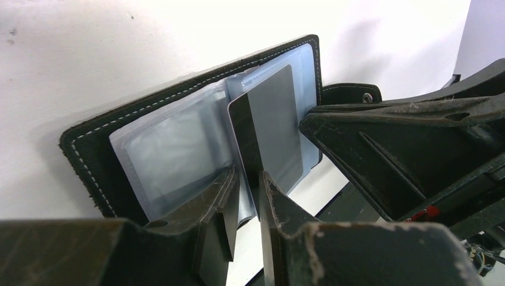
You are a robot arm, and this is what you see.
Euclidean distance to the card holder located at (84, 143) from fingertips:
8 centimetres.
